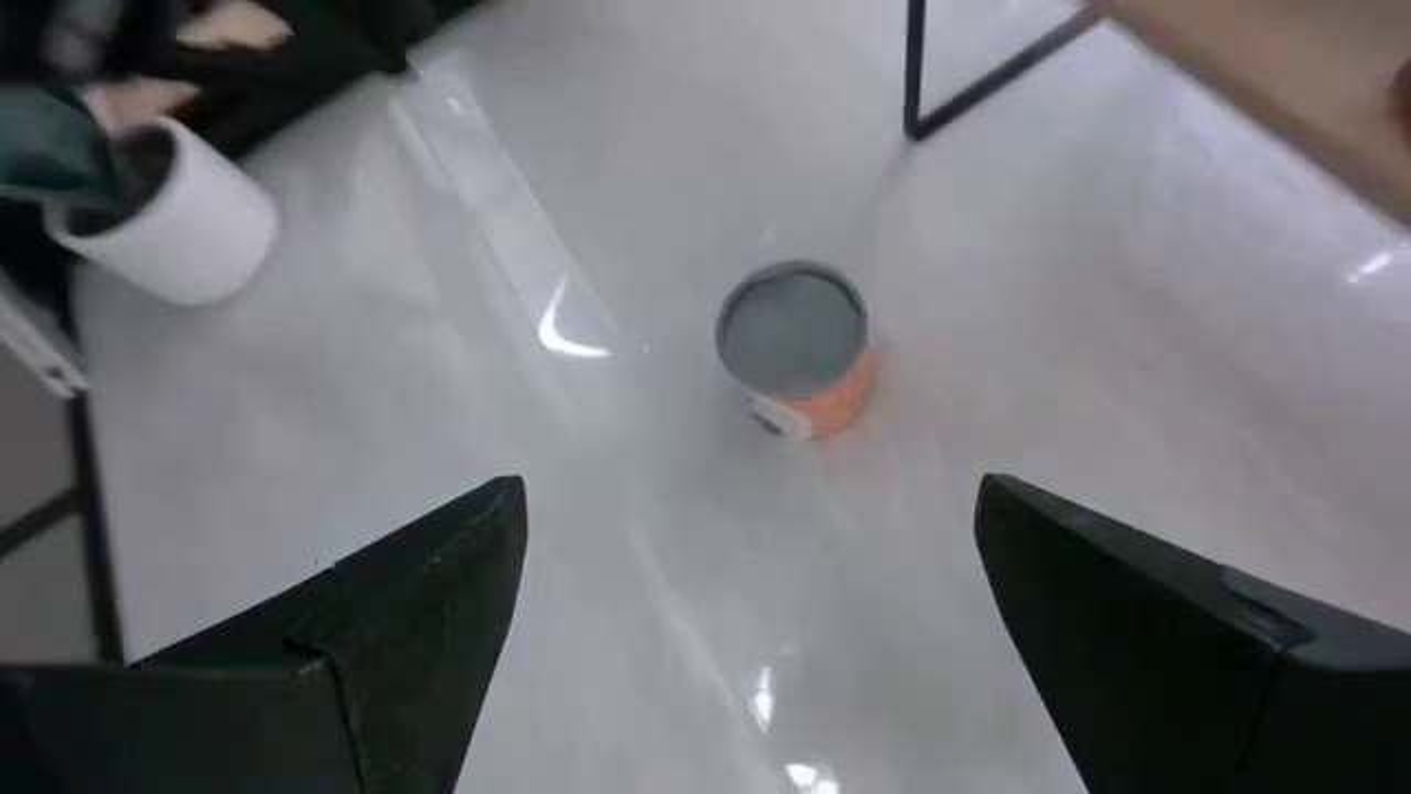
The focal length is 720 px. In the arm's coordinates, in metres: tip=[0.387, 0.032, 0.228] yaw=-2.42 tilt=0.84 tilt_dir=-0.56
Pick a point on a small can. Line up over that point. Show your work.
Small can: pixel (796, 351)
Going straight down, the gripper lands at: (891, 657)
Offset right in the image ≈ -0.021 m
Offset up in the image ≈ 0.116 m
Image right, in the arm's axes = (cos(yaw), sin(yaw)) = (cos(-2.42), sin(-2.42)) = (-0.751, -0.661)
Image up, in the arm's axes = (-sin(yaw), cos(yaw)) = (0.661, -0.751)
Move = offset right · image right + offset up · image up = -0.021 · (-0.751, -0.661) + 0.116 · (0.661, -0.751) = (0.092, -0.073) m
Goal = tip + move = (0.387, 0.032) + (0.092, -0.073) = (0.479, -0.041) m
Length of the move = √(0.092² + (-0.073)²) = 0.117 m
Lined up before moving (within 0.02 m)? 0.117 ≥ 0.02, so no
